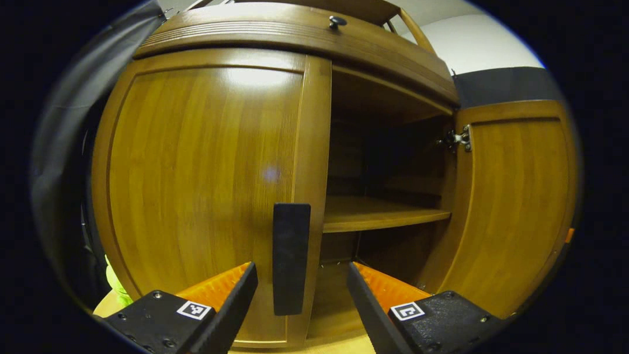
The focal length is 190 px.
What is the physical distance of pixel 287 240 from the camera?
0.125 meters

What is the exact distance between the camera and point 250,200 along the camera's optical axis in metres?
0.148

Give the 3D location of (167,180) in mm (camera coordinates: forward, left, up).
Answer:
(124, 125, -2)

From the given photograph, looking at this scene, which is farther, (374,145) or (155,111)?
(374,145)

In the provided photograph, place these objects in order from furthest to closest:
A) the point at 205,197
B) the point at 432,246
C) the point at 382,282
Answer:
the point at 432,246 > the point at 205,197 > the point at 382,282

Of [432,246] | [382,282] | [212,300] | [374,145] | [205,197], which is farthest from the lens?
[374,145]

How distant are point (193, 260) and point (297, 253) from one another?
0.102m

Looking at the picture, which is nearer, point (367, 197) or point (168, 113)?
point (168, 113)

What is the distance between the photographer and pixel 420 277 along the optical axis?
30.3cm

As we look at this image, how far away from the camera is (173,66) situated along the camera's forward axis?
116 millimetres

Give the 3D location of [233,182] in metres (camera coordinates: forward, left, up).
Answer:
(0.144, 0.066, -0.005)

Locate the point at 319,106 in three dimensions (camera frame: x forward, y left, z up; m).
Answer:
(0.165, -0.005, 0.076)

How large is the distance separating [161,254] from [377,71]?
1.128 feet

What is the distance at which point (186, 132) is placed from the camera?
0.129m

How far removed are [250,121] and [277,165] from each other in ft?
0.163

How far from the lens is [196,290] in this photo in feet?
0.252

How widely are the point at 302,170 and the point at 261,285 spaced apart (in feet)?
0.440

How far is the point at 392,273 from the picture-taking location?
1.349 ft

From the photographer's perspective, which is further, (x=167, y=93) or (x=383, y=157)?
(x=383, y=157)

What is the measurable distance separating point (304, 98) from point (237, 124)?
0.067 metres

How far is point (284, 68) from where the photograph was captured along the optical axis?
154 millimetres

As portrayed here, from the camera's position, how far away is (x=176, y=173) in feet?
0.418

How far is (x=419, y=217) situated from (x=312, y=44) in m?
0.296
